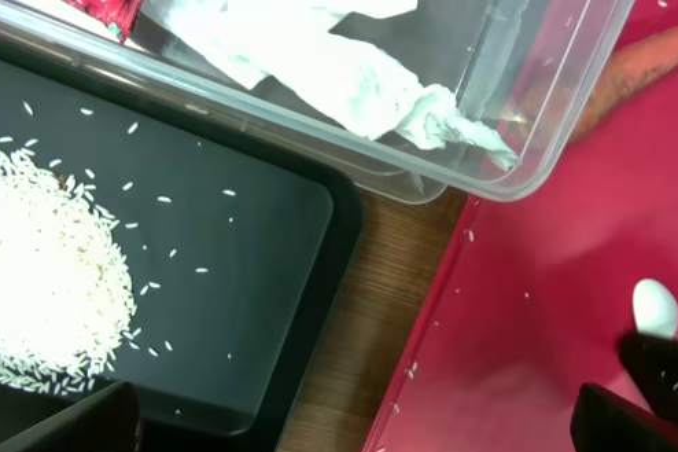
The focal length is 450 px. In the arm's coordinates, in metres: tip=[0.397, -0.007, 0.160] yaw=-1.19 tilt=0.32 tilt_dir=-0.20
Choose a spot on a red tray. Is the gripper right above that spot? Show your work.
Red tray: at (663, 205)
Spot straight below the gripper: (306, 253)
Gap right in the image ≈ 0.236 m
Gap up in the image ≈ 0.027 m
Image right, in the arm's axes = (cos(yaw), sin(yaw)) = (cos(-1.19), sin(-1.19)) = (0.372, -0.928)
Image up, in the arm's axes = (-sin(yaw), cos(yaw)) = (0.928, 0.372)
Move = gap right * image right + gap up * image up = 0.236 * (0.372, -0.928) + 0.027 * (0.928, 0.372) = (0.113, -0.209) m
Goal = tip + move = (0.397, -0.007) + (0.113, -0.209) = (0.510, -0.216) m
Distance to move = sqrt(0.113^2 + (-0.209)^2) = 0.238 m
Lined up (within 0.02 m)? 0.238 >= 0.02, so no
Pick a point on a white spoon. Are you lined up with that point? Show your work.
White spoon: at (656, 309)
Spot straight below the gripper: (306, 253)
Gap right in the image ≈ 0.244 m
Gap up in the image ≈ -0.047 m
Image right, in the arm's axes = (cos(yaw), sin(yaw)) = (cos(-1.19), sin(-1.19)) = (0.372, -0.928)
Image up, in the arm's axes = (-sin(yaw), cos(yaw)) = (0.928, 0.372)
Move = gap right * image right + gap up * image up = 0.244 * (0.372, -0.928) + (-0.047) * (0.928, 0.372) = (0.047, -0.244) m
Goal = tip + move = (0.397, -0.007) + (0.047, -0.244) = (0.444, -0.251) m
Distance to move = sqrt(0.047^2 + (-0.244)^2) = 0.248 m
Lined up (within 0.02 m)? 0.248 >= 0.02, so no
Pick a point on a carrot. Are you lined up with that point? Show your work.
Carrot: at (648, 59)
Spot straight below the gripper: (306, 253)
Gap right in the image ≈ 0.188 m
Gap up in the image ≈ 0.110 m
Image right, in the arm's axes = (cos(yaw), sin(yaw)) = (cos(-1.19), sin(-1.19)) = (0.372, -0.928)
Image up, in the arm's axes = (-sin(yaw), cos(yaw)) = (0.928, 0.372)
Move = gap right * image right + gap up * image up = 0.188 * (0.372, -0.928) + 0.110 * (0.928, 0.372) = (0.172, -0.134) m
Goal = tip + move = (0.397, -0.007) + (0.172, -0.134) = (0.569, -0.141) m
Distance to move = sqrt(0.172^2 + (-0.134)^2) = 0.218 m
Lined up (within 0.02 m)? 0.218 >= 0.02, so no
